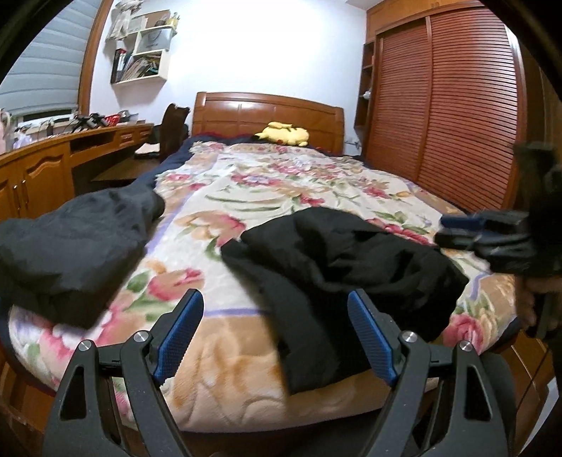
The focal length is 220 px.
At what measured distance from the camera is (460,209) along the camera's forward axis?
81.4 centimetres

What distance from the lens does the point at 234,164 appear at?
40.85 inches

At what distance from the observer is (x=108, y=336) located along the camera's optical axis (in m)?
0.160

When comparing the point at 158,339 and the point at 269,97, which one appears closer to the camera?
the point at 158,339

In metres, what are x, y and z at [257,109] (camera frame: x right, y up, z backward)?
(-0.204, 1.072, -1.761)

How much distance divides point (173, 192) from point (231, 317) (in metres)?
0.517

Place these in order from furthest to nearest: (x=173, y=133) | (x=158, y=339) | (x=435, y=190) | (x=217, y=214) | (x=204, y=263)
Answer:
(x=173, y=133), (x=435, y=190), (x=217, y=214), (x=204, y=263), (x=158, y=339)

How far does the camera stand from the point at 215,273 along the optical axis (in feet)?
0.995

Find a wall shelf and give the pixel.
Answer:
(142, 51)

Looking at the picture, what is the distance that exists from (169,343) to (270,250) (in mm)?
203

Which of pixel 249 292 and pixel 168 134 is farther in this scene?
pixel 168 134

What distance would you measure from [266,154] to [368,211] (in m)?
0.971

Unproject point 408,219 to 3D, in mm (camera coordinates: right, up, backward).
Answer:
(425, 35, -646)

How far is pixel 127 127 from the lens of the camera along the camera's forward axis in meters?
1.209

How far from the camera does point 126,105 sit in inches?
59.56

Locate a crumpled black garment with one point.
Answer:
[337,260]

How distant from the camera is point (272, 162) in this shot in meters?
1.198

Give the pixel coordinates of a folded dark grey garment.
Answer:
(68, 246)

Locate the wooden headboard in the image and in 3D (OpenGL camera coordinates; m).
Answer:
(266, 112), at (-0.122, 1.049, -1.782)

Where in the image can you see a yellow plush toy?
(284, 135)

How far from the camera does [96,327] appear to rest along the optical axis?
0.536 ft

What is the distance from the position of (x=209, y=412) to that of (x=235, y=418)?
23 millimetres

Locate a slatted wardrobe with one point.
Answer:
(443, 105)
